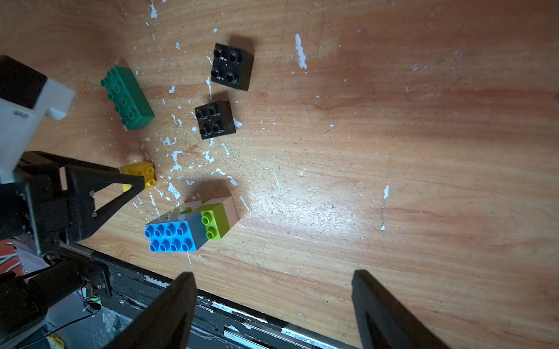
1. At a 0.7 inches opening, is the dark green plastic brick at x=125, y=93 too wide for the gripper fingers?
Yes
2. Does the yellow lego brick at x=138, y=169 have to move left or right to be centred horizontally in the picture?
right
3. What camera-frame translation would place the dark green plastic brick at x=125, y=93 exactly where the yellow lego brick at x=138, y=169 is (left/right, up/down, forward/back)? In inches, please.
right: 0.0 / down: 3.3 / forward: 0.9
